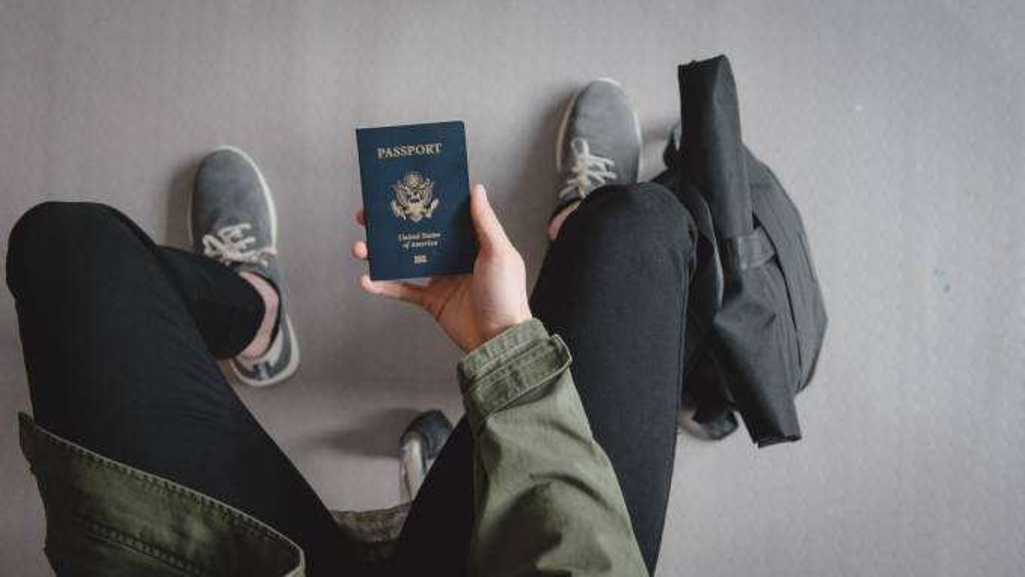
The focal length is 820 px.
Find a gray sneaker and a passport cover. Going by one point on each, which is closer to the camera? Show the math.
Gray sneaker: at (243, 246), depth ≈ 97.1 cm
Passport cover: at (416, 201), depth ≈ 67.2 cm
Depths: 67.2 < 97.1
Answer: passport cover
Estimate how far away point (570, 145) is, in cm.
98.0
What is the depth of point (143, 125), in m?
1.021
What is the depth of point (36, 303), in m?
0.645
